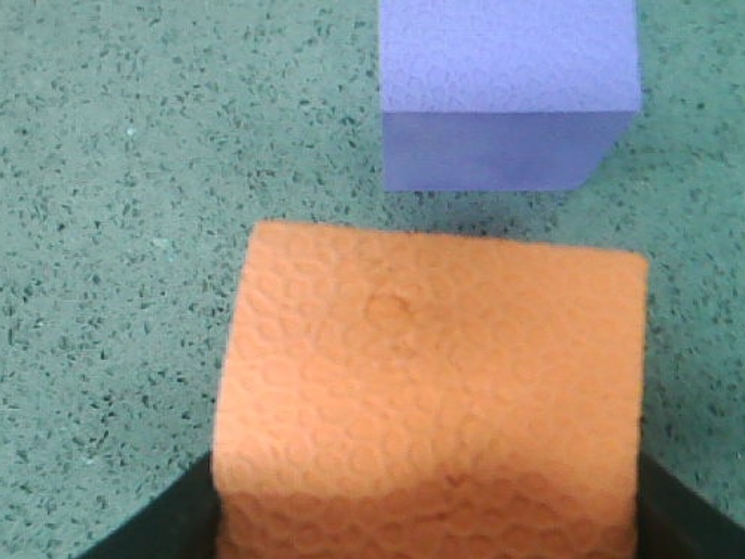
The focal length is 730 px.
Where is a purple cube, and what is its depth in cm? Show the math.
Location: (510, 95)
Edge pixels: (382, 95), (640, 95)
Apparent span = 640 - 382 = 258 px
Actual span: about 5.9 cm
Depth = focal length * actual span / apparent span = 730 * 5.9 / 258 = 16.7 cm
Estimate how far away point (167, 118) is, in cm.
22.7
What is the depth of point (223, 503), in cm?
9.7
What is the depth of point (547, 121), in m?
0.173
